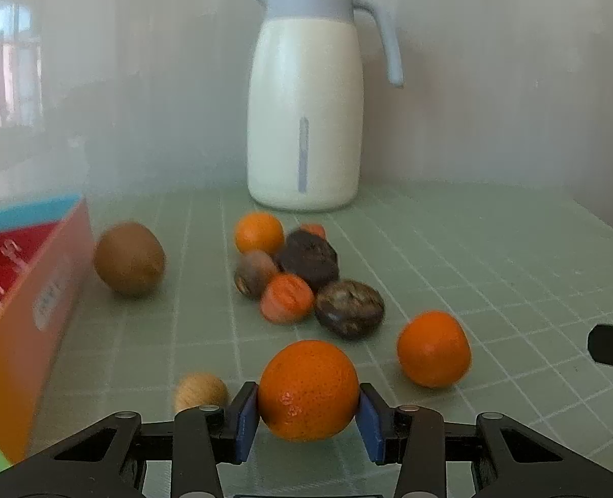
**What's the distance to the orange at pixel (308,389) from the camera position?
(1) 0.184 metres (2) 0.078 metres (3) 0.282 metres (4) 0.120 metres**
4

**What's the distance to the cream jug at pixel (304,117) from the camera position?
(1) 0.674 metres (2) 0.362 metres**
2

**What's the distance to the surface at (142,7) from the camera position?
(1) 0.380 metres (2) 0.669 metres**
1

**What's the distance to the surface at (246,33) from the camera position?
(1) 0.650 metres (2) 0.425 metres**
2

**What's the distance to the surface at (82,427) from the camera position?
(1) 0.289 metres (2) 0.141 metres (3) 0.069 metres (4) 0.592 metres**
2

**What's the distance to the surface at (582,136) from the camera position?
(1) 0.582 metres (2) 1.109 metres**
1

